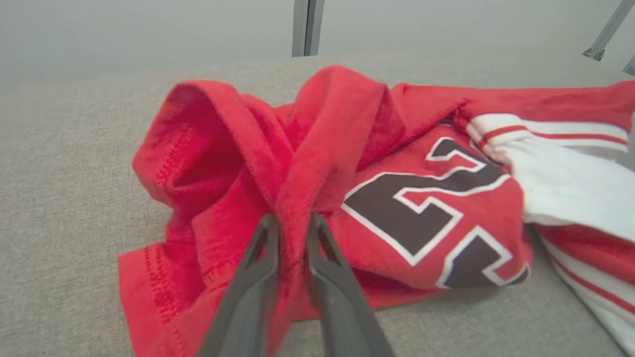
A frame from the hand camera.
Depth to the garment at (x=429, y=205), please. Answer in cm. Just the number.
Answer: 12.4
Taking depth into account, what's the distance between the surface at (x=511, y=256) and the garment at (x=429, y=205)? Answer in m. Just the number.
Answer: 0.034
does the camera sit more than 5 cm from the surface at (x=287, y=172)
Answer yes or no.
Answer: Yes.
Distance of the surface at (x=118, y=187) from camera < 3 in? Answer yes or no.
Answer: No.
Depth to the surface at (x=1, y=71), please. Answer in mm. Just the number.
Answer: 473
